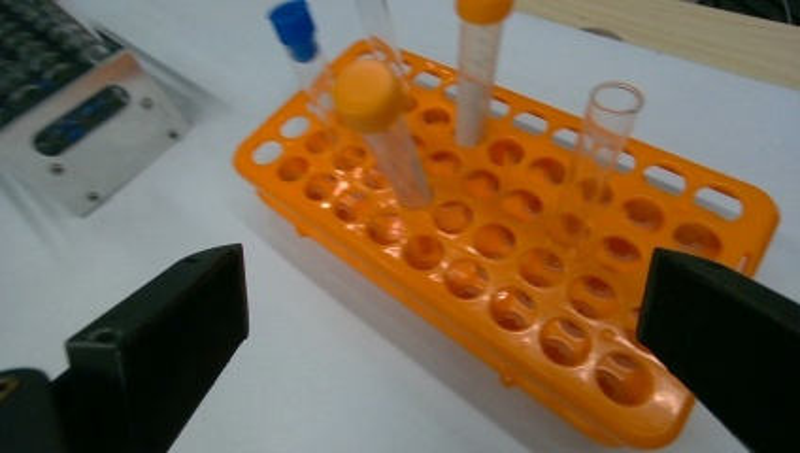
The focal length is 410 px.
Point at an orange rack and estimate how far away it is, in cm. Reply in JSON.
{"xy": [459, 257], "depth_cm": 17.8}
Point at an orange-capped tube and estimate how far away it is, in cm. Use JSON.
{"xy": [368, 89], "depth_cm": 12.1}
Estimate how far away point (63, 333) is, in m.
0.250
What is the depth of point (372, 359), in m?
0.209
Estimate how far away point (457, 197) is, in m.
0.194
